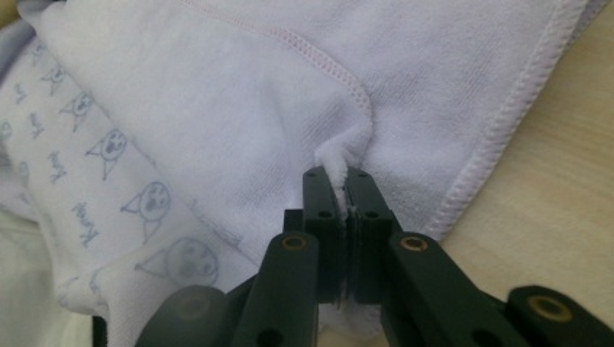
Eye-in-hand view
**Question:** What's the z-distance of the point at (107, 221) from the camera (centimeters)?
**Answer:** Approximately 13.7 centimeters.

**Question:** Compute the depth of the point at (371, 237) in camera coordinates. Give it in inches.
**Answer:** The point at (371, 237) sits about 3.0 inches away.

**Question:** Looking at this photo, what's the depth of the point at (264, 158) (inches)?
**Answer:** 4.9 inches or so.

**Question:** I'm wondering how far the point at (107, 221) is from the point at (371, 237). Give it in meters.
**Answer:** About 0.120 meters.

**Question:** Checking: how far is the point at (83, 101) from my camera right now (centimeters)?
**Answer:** 19.2 centimeters from the camera.

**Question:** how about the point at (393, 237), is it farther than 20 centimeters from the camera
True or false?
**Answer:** False.

